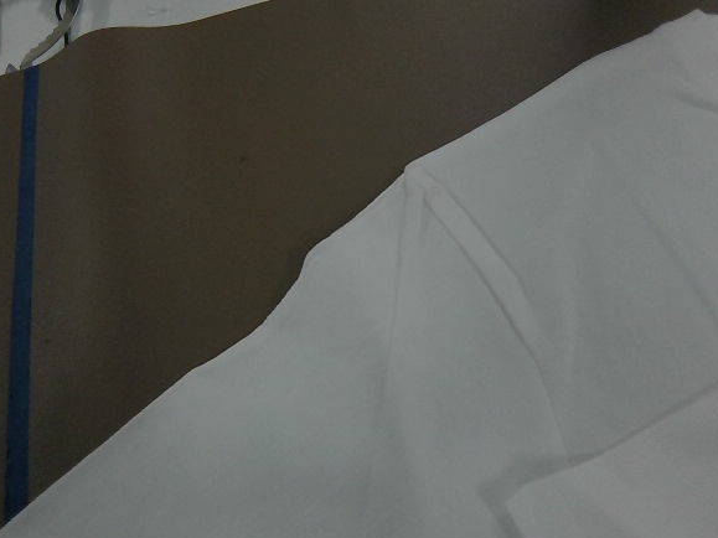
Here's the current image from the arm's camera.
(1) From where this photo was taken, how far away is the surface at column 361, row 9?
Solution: 34.5 centimeters
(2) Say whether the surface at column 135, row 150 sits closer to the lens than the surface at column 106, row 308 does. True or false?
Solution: false
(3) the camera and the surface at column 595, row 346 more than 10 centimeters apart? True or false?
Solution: true
